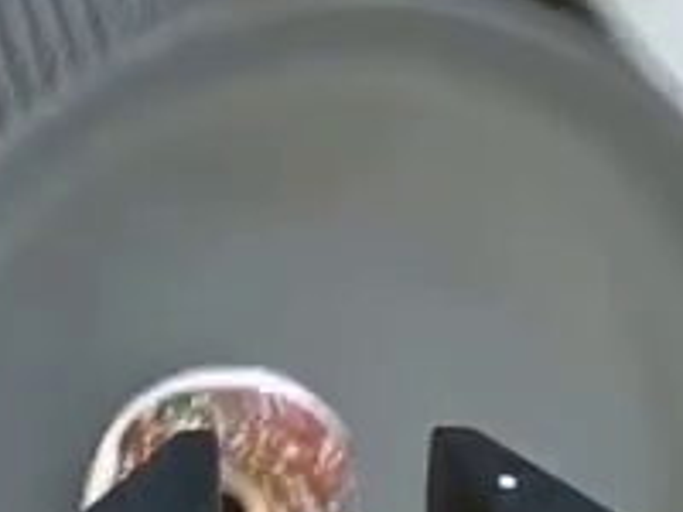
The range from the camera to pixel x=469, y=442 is 10.2cm.
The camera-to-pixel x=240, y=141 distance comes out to 19.4cm.
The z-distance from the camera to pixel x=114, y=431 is 17.8cm.
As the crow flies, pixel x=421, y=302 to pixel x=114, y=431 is 6.7cm.
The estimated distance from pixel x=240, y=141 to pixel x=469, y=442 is 10.3cm.
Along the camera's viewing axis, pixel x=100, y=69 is 16.5cm out.
